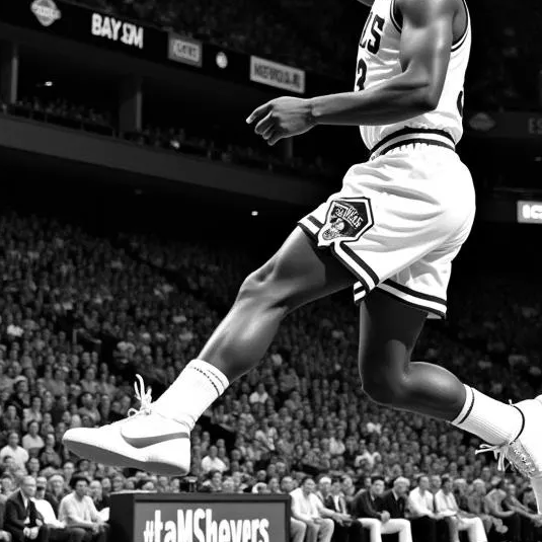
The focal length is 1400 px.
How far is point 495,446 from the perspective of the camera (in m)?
5.38

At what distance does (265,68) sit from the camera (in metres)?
30.7

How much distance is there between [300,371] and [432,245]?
75.3 feet

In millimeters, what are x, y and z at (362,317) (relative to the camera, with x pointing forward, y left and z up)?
(5002, -326, -166)

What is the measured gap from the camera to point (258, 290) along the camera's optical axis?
4613mm

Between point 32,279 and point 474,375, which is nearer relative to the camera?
point 32,279

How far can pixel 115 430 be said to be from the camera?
423 centimetres

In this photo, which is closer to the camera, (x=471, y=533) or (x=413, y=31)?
(x=413, y=31)

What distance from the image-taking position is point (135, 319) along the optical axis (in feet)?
86.7

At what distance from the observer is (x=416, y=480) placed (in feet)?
77.9

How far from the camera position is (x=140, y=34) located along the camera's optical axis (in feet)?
93.0

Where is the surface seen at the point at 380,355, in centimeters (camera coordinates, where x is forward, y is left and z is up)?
(485, -38, -29)

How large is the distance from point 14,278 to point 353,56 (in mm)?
13095

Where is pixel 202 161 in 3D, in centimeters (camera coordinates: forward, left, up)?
(2965, 146, 232)

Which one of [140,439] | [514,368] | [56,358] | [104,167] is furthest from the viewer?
[514,368]

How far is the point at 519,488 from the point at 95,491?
9944 millimetres

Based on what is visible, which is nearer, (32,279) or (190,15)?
(32,279)

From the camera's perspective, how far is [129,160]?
2826cm

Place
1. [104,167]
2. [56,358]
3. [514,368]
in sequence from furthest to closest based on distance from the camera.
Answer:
[514,368], [104,167], [56,358]

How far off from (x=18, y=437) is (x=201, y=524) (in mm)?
2858

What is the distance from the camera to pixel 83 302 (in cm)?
2598

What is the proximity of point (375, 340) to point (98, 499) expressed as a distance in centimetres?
1418

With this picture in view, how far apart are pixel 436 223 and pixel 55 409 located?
16384mm
